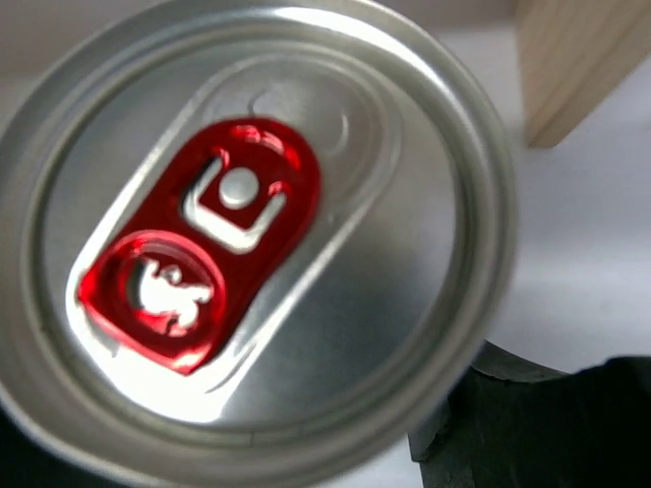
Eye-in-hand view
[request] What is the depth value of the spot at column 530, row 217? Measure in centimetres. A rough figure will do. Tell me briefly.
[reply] In camera coordinates, the spot at column 530, row 217 has a depth of 20 centimetres.
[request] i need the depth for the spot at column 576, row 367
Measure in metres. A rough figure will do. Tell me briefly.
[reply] The spot at column 576, row 367 is at a depth of 0.19 metres.
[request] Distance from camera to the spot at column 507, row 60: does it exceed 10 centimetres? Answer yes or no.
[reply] yes
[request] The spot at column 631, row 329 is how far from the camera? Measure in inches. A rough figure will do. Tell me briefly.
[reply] The distance between the lens and the spot at column 631, row 329 is 7 inches.
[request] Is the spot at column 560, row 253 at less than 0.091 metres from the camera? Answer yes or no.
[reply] no
